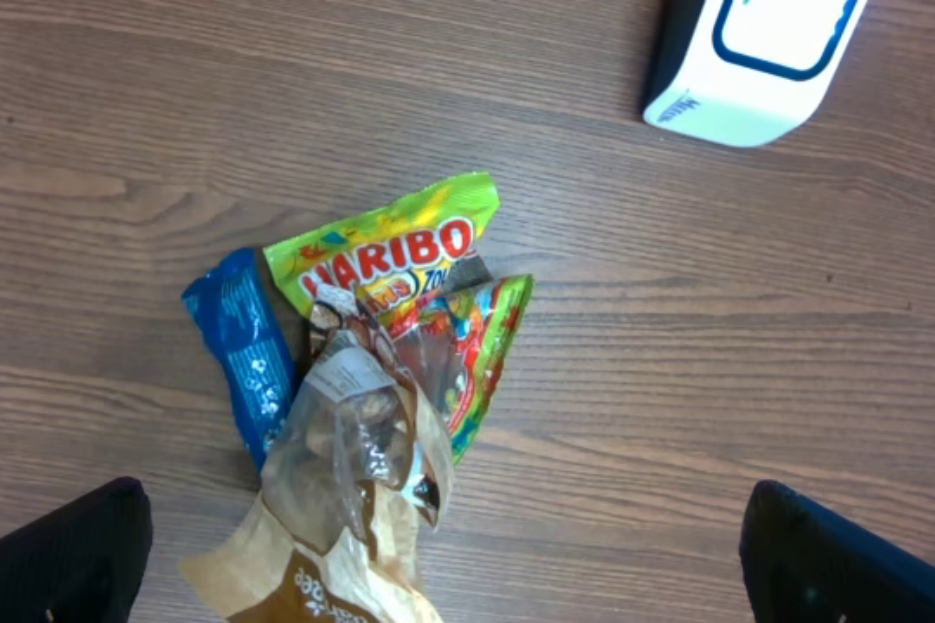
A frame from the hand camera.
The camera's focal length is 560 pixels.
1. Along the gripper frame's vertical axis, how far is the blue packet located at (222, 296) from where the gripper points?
Down by 5.3 cm.
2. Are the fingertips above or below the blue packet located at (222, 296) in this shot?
Below.
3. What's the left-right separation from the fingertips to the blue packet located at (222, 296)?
Left by 11.6 cm.
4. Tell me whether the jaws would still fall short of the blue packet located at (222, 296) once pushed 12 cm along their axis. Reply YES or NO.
YES.
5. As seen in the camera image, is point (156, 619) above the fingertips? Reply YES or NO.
NO.
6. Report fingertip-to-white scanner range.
33.1 cm.
